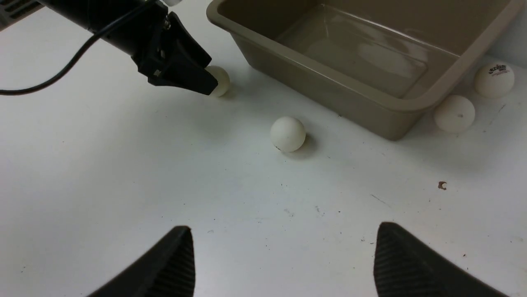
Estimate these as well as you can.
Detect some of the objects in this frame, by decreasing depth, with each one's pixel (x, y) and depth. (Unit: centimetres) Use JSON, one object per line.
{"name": "brown plastic bin", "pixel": [380, 65], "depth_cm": 49.6}
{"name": "white ball", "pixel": [495, 80], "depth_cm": 41.2}
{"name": "white ball", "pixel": [287, 134], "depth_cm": 40.5}
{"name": "white ball", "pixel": [455, 114], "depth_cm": 39.0}

